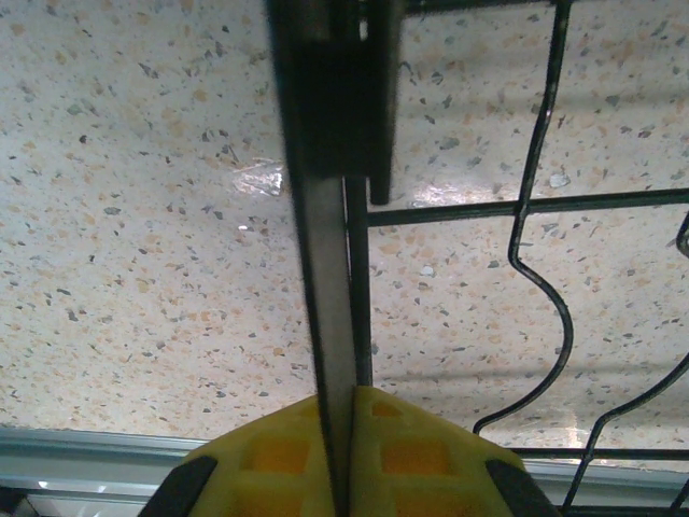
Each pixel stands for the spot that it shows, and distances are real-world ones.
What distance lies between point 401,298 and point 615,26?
0.273 ft

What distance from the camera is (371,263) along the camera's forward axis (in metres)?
0.121

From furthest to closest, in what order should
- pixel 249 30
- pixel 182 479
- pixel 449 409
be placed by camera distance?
1. pixel 449 409
2. pixel 249 30
3. pixel 182 479

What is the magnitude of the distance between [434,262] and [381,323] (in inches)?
1.11

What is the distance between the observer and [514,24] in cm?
8.5

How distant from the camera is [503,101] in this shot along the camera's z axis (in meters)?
0.094

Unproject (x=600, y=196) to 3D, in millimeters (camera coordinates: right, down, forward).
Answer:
(66, -16, 107)

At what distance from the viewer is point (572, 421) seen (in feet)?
0.529

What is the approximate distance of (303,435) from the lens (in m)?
0.070

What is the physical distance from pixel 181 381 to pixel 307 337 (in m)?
0.054

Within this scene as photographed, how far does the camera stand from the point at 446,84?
9.2 cm

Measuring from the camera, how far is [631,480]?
18.6 cm

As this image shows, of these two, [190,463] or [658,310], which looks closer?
[190,463]

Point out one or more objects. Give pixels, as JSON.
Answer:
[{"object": "rack wire", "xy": [359, 281]}]

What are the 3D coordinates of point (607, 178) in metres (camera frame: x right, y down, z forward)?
(0.066, -0.020, 0.104)

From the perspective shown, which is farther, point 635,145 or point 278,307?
point 278,307

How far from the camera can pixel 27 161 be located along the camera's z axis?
0.106 meters

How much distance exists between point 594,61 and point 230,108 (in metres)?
0.081
